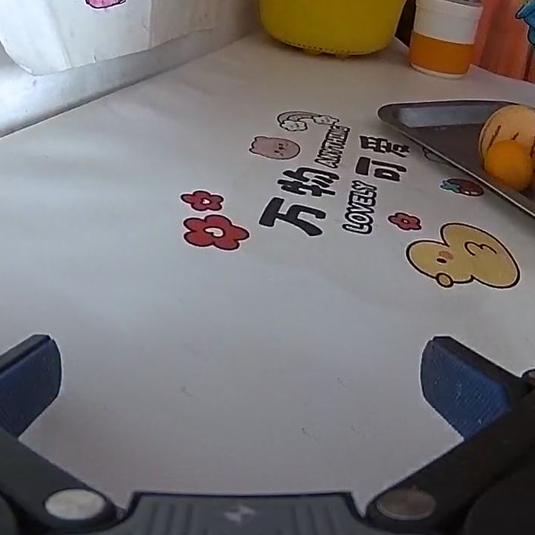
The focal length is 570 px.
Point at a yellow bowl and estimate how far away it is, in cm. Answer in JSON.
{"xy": [314, 11], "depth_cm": 59.6}
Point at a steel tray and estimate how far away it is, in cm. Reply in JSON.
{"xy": [450, 124], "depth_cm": 45.9}
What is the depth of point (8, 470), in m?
0.064
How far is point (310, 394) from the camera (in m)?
0.175
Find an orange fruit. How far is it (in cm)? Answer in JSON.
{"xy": [509, 161], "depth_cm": 32.8}
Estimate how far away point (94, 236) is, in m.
0.232
